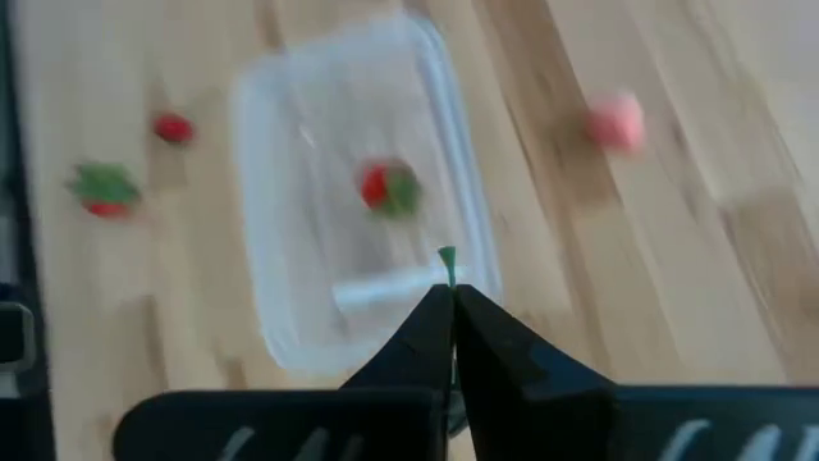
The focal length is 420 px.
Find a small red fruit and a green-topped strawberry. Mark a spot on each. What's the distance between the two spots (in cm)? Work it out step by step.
Small red fruit: at (172, 126), depth ≈ 29.3 cm
Green-topped strawberry: at (104, 187), depth ≈ 28.6 cm
Gap in the image plane ≈ 6.2 cm
Depth gap = 29.3 − 28.6 = 0.7 cm
Distance = √(gap in the image plane² + depth gap²) = √(6.2² + 0.7²) = 6.2 cm
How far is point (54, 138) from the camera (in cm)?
32.8
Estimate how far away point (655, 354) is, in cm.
22.3
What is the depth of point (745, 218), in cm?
22.3
